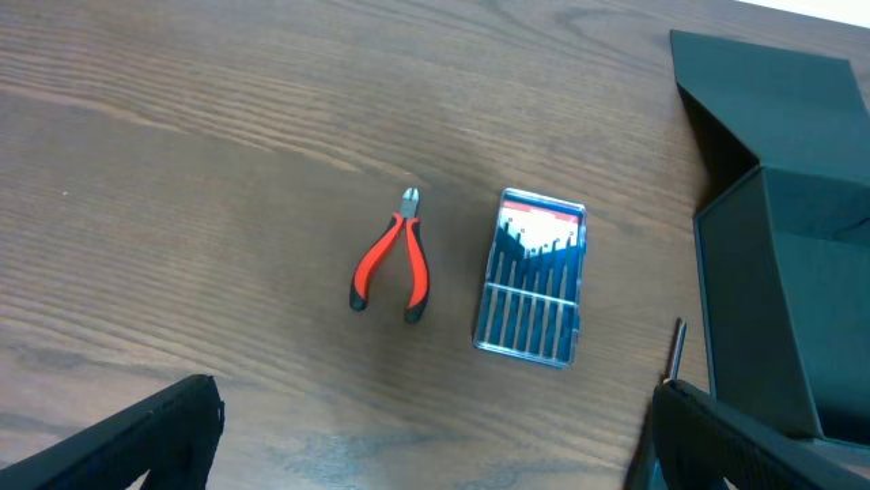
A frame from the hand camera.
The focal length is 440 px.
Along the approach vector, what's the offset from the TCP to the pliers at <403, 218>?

251mm

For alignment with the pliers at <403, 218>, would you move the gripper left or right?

left

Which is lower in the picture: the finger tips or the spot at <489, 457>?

the spot at <489, 457>

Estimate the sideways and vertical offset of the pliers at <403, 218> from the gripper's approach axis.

27mm to the left / 62mm down

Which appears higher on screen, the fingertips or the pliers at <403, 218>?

the pliers at <403, 218>

